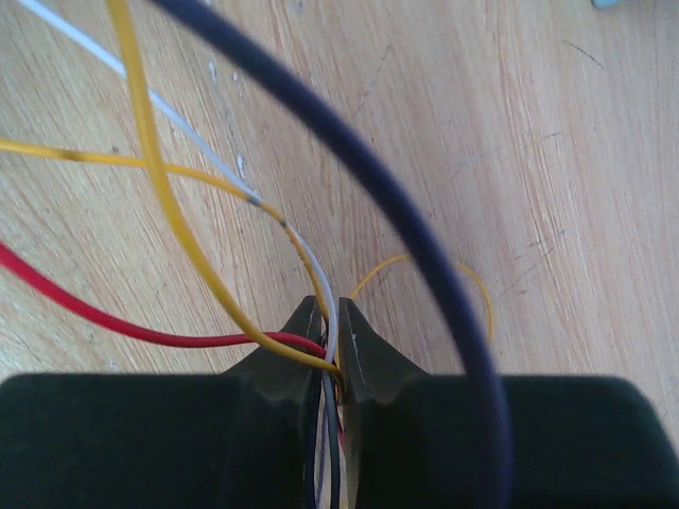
(1) Relative to the camera, is the surface at (34,48) farther off than the surface at (455,231)? Yes or no?
Solution: no
(2) How far from the camera would you say the surface at (628,206) is? Roughly is fine. Don't use digits.
Solution: eleven inches
(3) What's the distance from my viewpoint to the surface at (619,358)? Roughly is fine. Don't use digits.
Solution: twelve inches
(4) Judging by depth only, is the surface at (476,140) nearer to the viewer than the surface at (228,410)? Yes or no?
Solution: no
